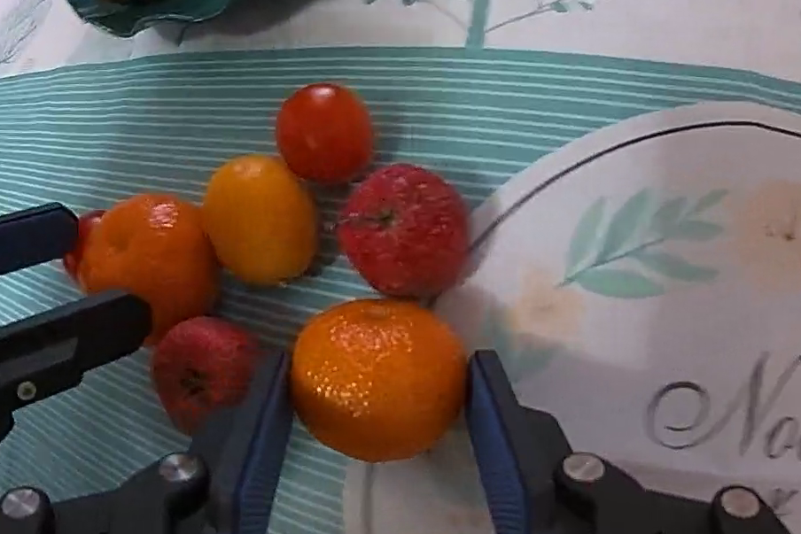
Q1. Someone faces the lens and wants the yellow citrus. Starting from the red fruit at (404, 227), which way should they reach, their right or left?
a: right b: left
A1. a

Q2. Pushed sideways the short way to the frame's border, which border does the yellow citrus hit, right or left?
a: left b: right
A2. a

